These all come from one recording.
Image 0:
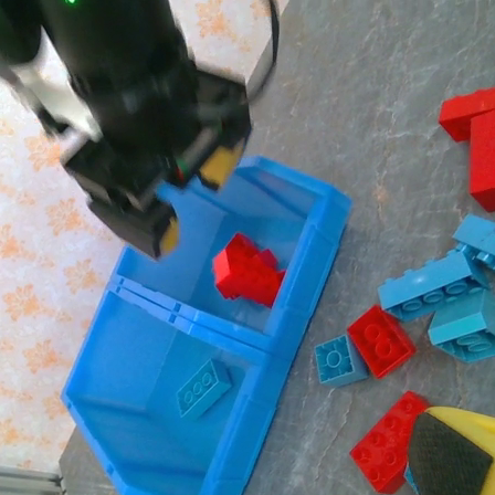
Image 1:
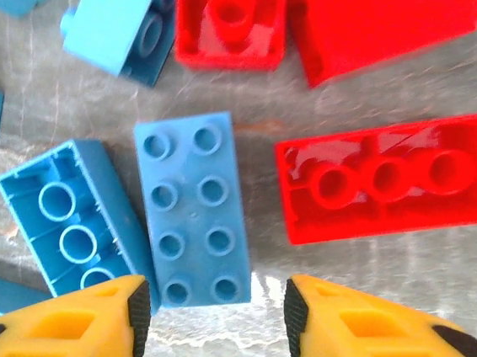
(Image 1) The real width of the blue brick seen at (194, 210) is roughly 31 millimeters.
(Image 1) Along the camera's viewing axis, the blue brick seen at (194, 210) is 105 millimeters out.
